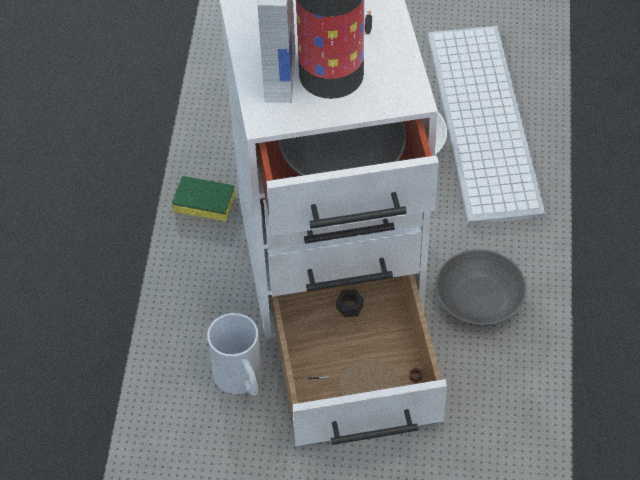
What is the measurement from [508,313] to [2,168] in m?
1.667

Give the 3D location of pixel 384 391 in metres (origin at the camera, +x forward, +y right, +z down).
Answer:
(2.149, 0.093, 0.219)

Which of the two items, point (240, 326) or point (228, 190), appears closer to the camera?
point (240, 326)

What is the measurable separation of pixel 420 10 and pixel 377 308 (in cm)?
67.7

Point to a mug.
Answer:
(235, 340)

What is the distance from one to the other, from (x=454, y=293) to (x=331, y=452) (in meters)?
0.344

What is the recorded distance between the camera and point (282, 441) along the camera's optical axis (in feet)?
7.340

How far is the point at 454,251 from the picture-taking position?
243.7 centimetres

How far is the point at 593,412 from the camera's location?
3166 millimetres

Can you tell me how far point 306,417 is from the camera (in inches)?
84.81

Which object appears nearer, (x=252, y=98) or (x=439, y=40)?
(x=252, y=98)

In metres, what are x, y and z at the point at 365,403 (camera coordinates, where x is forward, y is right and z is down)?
(2.152, 0.066, 0.237)

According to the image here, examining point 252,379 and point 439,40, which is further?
point 439,40

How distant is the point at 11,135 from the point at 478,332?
170.0 cm

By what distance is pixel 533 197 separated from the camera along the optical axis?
2.478 metres

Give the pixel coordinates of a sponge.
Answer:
(203, 198)

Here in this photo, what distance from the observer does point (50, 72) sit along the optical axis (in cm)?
377.2

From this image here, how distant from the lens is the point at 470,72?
8.680 feet

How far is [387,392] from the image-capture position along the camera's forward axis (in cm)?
214.8
